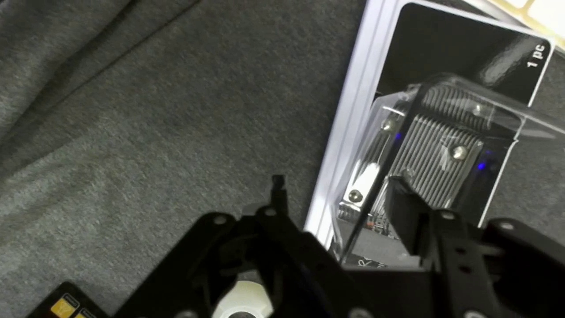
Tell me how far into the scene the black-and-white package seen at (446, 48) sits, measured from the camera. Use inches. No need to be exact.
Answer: Estimated at 8 inches.
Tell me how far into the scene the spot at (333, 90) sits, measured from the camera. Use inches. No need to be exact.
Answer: Estimated at 9 inches.
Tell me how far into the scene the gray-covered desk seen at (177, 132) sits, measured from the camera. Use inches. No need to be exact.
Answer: Estimated at 9 inches.
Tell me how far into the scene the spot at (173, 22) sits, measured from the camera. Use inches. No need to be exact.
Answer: Estimated at 8 inches.
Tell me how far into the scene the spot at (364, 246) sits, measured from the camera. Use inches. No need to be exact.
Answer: Estimated at 9 inches.
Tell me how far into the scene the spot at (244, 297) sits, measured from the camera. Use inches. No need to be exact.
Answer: Estimated at 10 inches.
